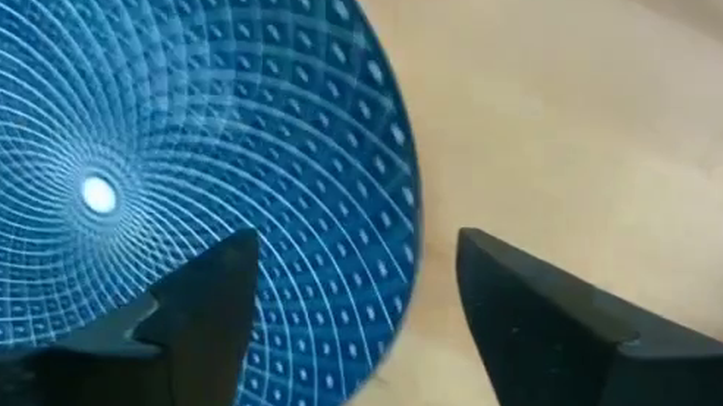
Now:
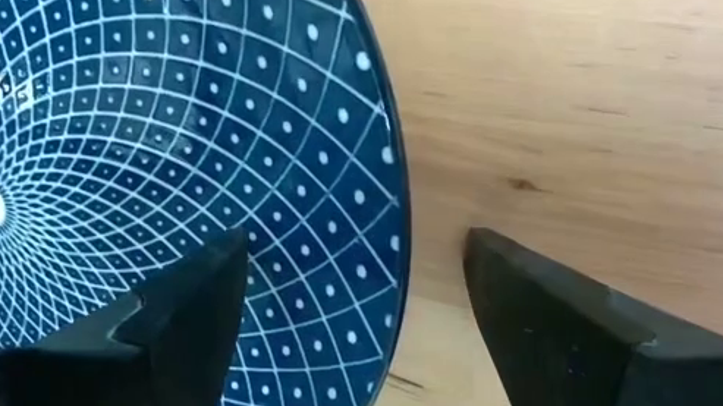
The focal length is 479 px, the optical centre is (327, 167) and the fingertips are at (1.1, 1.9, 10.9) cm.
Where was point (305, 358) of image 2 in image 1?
[315, 350]
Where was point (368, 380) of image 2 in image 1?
[358, 376]
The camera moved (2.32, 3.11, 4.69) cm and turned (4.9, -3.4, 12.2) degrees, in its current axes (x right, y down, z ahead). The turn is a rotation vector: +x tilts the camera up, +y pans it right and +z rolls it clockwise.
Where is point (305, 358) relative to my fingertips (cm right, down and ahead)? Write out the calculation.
Match in image 1: (315, 350)
Lens distortion: small
With the camera's turn undone = (315, 350) rotated by (-4.9, 3.4, -12.2) degrees = (388, 394)
Disparity in x = 388 − 305 = 83 px
Pixels from centre = 388 − 327 = 61 px
Depth = (focal length × move right − pixels from centre × move ahead) / disparity = (479 × 2.32 − 61 × 4.69) / 83 = (1111.28 − 286.09) / 83 = 825.19 / 83 = 9.9 cm
Right of the camera = (x − centre x) × depth / focal length = (305 − 327) × 9.9 / 479 = -0.5 cm
Down from the camera = (y − centre y) × depth / focal length = (358 − 167) × 9.9 / 479 = 3.9 cm
Offset = (right, down, depth) − fingertips = (-0.5, 3.9, 9.9) − (1.1, 1.9, 10.9) = (-1.6, 2.0, -1.0) cm
Between the fingers? maybe
